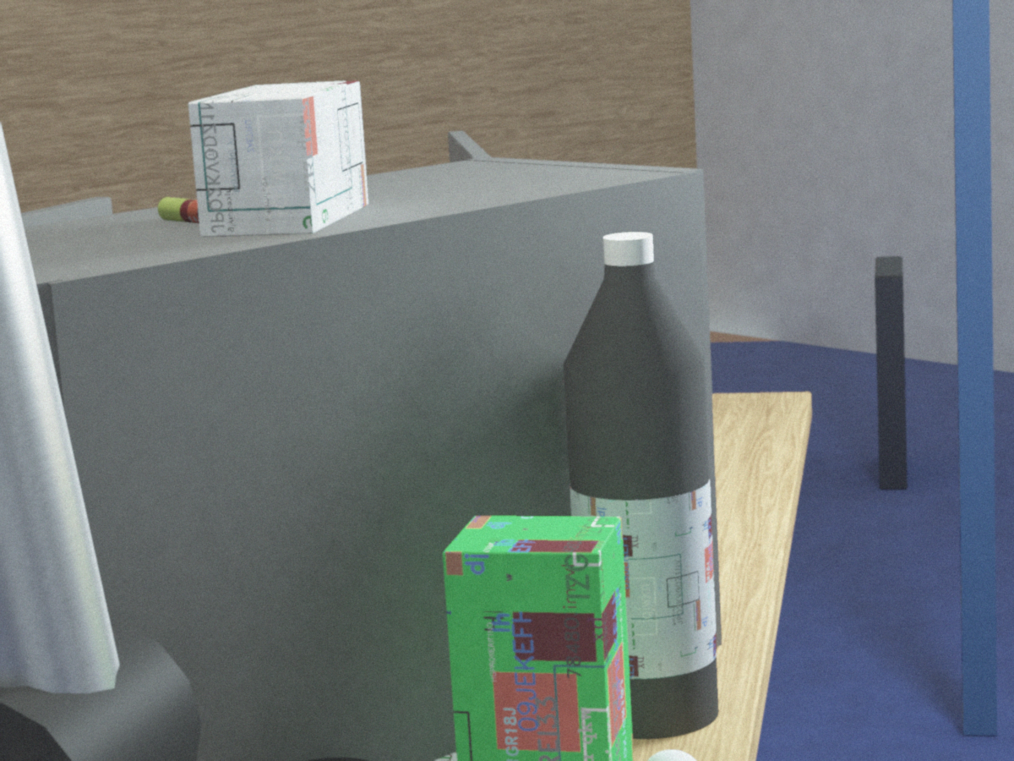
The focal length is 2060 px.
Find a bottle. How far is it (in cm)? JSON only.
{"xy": [648, 483], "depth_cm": 125.5}
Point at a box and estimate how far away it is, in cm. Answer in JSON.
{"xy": [278, 158], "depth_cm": 118.0}
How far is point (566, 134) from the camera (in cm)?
543.1
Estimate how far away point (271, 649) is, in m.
1.18
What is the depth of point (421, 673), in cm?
126.1
